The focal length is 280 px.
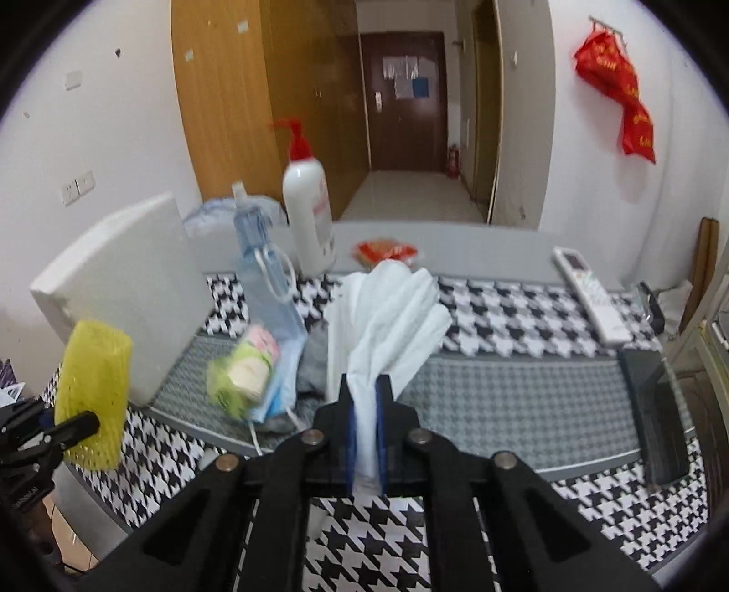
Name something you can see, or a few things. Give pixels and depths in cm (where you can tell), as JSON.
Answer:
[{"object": "black-and-white houndstooth cloth", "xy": [501, 319], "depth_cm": 27.3}, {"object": "blue face mask", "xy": [277, 391], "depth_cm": 18.7}, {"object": "red bag", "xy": [615, 86]}, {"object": "remote control", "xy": [590, 291], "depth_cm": 26.7}, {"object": "clear blue spray bottle", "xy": [266, 274]}]

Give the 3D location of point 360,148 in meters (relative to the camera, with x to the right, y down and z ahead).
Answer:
(-0.043, -1.754, 2.998)

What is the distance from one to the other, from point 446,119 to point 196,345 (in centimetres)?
374.8

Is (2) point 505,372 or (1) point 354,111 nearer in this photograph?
(2) point 505,372

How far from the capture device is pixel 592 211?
0.965 meters

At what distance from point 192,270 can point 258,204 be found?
1.172 metres

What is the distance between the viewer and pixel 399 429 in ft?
0.263

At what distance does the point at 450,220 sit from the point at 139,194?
2200 millimetres

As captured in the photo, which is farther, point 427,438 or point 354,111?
point 354,111

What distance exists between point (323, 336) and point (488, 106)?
2665 mm

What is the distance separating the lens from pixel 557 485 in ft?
0.437

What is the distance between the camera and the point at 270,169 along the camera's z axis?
1.283 meters

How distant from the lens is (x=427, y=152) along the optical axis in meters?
3.289

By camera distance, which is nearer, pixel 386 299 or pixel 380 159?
pixel 386 299

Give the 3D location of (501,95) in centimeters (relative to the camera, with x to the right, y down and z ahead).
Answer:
(91.1, -136.9, 134.7)

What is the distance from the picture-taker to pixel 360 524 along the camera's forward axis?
0.138 m

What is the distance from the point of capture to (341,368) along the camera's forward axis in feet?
0.381

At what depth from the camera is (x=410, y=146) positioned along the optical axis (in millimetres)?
3273
